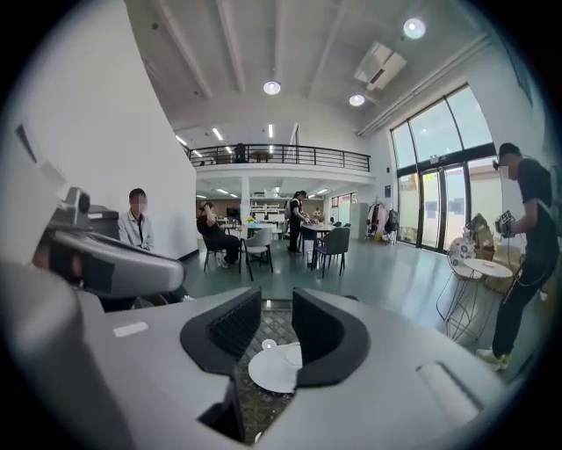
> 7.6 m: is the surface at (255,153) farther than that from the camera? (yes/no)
no
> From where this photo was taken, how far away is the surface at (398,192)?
Close to 3.51 m.
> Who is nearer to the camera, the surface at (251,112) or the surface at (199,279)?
The surface at (199,279), I think.
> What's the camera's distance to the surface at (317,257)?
I'd say 2.14 m.
